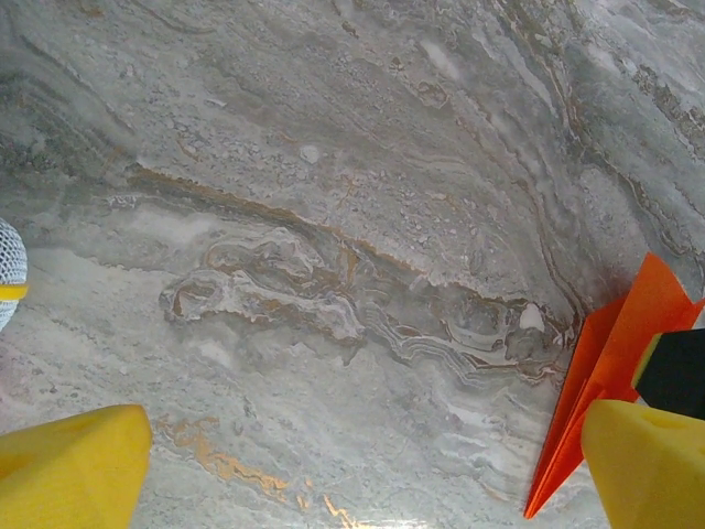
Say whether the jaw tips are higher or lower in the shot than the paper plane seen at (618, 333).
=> lower
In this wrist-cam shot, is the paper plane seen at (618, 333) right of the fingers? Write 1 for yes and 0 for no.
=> 1
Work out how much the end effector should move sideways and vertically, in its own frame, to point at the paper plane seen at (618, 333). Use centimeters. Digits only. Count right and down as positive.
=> 17.9, 10.1
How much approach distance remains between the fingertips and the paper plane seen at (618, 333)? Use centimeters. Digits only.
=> 18.4
